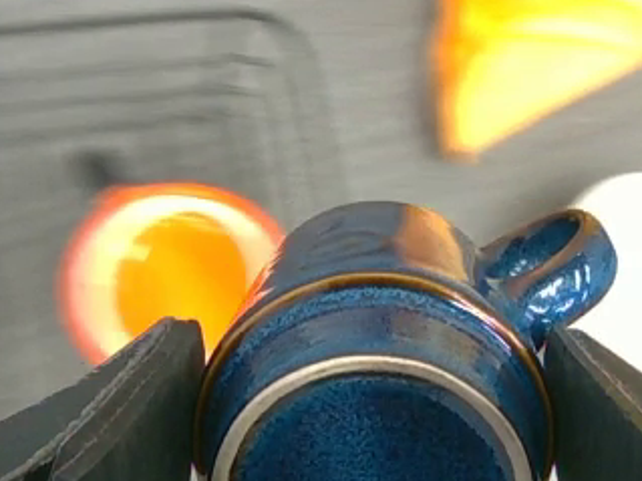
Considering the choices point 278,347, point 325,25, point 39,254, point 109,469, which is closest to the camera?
point 109,469

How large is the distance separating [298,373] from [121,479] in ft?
0.090

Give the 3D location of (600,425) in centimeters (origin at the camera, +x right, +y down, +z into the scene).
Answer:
(3.9, 2.6, 10.6)

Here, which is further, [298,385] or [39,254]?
[39,254]

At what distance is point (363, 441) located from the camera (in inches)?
4.54

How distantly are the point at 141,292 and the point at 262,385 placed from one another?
200 mm

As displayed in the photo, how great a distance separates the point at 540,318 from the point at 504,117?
1.098ft

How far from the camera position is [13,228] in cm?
40.5

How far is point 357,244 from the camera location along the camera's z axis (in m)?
0.143

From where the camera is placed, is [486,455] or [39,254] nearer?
[486,455]

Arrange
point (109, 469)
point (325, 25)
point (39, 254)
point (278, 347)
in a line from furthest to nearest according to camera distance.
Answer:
point (325, 25)
point (39, 254)
point (278, 347)
point (109, 469)

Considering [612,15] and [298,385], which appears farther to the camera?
[612,15]

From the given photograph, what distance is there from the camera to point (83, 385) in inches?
4.31

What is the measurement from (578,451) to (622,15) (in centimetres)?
41.7

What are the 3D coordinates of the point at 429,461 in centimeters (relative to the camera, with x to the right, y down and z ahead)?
(1.6, 3.3, 11.5)

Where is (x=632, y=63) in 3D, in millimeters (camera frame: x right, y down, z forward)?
(199, -113, 488)

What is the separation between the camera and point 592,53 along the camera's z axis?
0.478m

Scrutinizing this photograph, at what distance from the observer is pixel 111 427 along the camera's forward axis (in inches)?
3.83

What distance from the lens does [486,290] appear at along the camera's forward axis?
0.139 metres

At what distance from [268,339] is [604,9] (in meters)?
0.417

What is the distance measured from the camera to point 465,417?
11.3cm

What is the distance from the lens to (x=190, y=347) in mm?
134

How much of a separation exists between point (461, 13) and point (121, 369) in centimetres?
37.8
